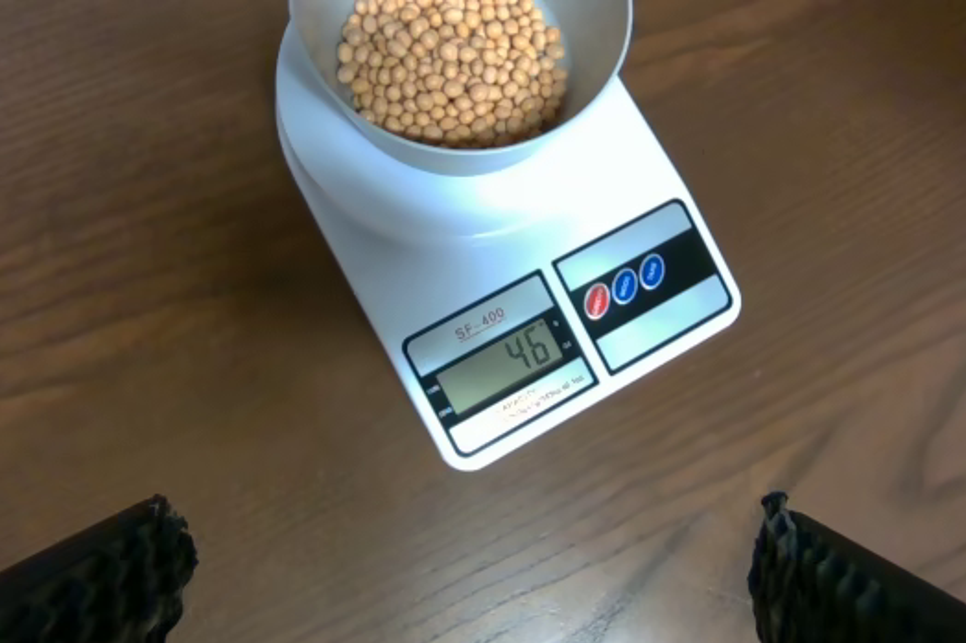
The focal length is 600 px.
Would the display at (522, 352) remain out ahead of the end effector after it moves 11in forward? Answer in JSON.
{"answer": false}
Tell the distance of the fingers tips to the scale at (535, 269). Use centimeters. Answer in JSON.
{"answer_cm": 17}
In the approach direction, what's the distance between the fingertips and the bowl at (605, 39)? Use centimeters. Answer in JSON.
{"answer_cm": 18}
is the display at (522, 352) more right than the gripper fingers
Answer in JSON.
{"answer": true}
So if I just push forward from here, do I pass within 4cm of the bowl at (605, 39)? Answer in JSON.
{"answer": false}
